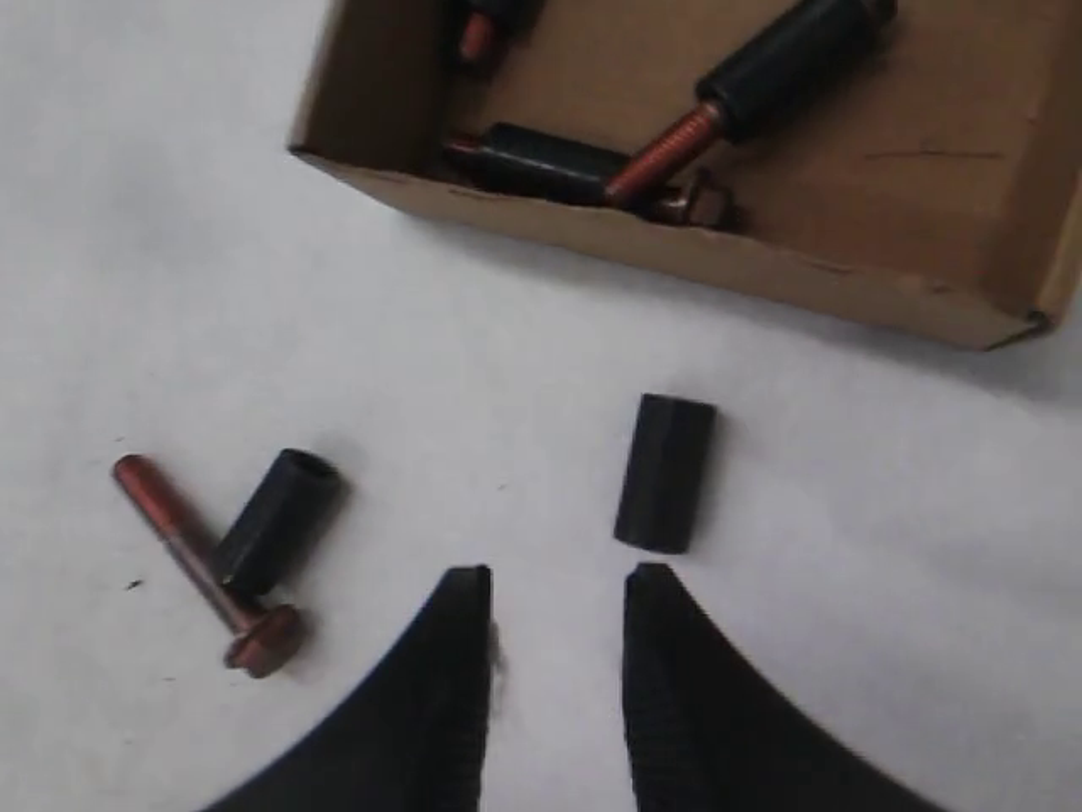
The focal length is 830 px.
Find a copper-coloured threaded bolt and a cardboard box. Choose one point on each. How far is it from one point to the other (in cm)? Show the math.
Copper-coloured threaded bolt: at (700, 127), depth ≈ 18.9 cm
Cardboard box: at (915, 203), depth ≈ 19.5 cm
Difference across the image ≈ 5.3 cm
Depth difference = 19.5 − 18.9 = 0.6 cm
Distance = √(difference across the image² + depth difference²) = √(5.3² + 0.6²) = 5.3 cm
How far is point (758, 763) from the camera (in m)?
0.071
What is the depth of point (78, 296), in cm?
25.5
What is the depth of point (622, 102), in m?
0.214
